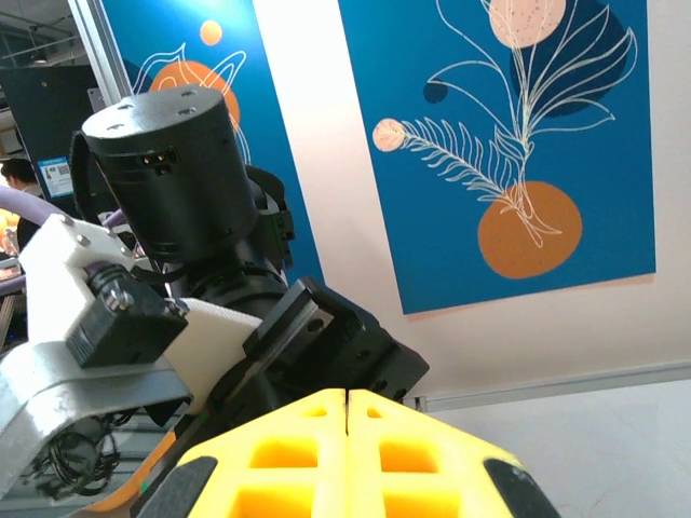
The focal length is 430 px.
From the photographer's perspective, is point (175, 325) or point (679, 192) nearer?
point (175, 325)

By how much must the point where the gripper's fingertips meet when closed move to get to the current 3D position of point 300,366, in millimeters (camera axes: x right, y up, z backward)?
(-16, -4, -54)

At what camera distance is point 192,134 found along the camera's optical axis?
0.513 feet

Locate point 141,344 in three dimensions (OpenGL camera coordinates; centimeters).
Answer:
(-4.9, -2.1, -10.3)

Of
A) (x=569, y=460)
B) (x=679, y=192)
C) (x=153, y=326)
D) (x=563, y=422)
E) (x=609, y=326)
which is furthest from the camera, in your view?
(x=609, y=326)

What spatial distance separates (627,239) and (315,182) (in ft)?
1.67

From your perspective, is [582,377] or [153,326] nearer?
[153,326]

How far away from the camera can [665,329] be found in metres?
0.71

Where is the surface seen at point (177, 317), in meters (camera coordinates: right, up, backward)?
(-0.043, -0.015, -0.111)

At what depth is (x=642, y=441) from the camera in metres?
0.54

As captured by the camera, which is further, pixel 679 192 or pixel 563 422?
pixel 679 192

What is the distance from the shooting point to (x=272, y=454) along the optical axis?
0.238ft

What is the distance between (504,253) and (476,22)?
35.1 cm

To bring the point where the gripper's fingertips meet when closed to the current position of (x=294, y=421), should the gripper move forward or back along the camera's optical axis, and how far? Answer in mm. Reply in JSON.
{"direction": "back", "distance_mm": 18}

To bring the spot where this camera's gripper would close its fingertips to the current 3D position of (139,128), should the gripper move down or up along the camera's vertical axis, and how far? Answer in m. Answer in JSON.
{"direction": "up", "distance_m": 0.081}

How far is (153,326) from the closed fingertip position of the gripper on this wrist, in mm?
52

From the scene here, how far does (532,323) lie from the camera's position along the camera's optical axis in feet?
2.40

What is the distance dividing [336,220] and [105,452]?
0.62 meters

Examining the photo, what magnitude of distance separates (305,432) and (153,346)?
54 millimetres

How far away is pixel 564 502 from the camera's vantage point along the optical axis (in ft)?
1.58

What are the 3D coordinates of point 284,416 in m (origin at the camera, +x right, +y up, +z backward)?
(-0.011, -0.029, -0.078)

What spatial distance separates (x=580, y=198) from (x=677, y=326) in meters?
0.29

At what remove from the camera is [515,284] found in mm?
711

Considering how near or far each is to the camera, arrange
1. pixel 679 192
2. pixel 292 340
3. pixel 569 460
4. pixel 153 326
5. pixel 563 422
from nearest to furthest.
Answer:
pixel 153 326 < pixel 292 340 < pixel 569 460 < pixel 563 422 < pixel 679 192

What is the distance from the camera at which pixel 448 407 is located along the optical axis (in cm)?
70.8

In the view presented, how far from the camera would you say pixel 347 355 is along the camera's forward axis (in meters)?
0.15

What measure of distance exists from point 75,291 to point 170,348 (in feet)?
0.10
